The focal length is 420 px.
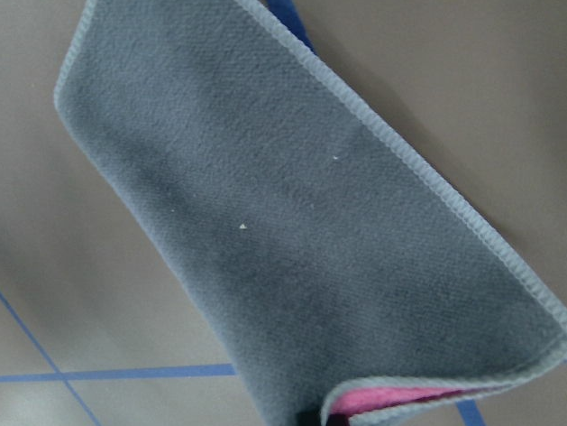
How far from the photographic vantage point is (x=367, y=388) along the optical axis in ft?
0.559

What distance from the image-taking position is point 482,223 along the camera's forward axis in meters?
0.156

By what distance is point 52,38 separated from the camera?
0.216 m

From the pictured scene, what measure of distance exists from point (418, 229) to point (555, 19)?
0.082 meters

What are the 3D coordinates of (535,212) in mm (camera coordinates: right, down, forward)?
(92, 0, 151)

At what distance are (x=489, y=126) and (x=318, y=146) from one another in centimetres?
6.3

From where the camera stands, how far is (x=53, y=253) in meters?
0.316

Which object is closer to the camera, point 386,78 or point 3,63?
point 386,78

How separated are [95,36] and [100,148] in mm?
56

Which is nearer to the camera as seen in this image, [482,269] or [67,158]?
[482,269]

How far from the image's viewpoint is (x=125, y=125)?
20.9cm

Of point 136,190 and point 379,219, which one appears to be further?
point 136,190

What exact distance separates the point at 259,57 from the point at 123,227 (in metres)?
0.151

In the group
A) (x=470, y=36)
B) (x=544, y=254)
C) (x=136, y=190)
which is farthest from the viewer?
(x=136, y=190)

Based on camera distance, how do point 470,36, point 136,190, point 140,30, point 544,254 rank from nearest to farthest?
1. point 470,36
2. point 544,254
3. point 140,30
4. point 136,190

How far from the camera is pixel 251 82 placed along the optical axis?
172 millimetres

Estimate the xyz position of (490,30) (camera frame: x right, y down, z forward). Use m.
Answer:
(0.066, -0.058, 0.132)

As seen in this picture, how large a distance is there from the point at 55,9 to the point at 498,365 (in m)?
0.260

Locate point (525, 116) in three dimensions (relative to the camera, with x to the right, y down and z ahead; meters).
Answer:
(0.081, -0.032, 0.138)

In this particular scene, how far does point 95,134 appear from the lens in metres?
0.221

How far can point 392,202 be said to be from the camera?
0.166 metres

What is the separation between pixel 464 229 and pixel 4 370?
0.542 meters

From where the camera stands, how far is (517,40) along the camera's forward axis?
0.424 feet
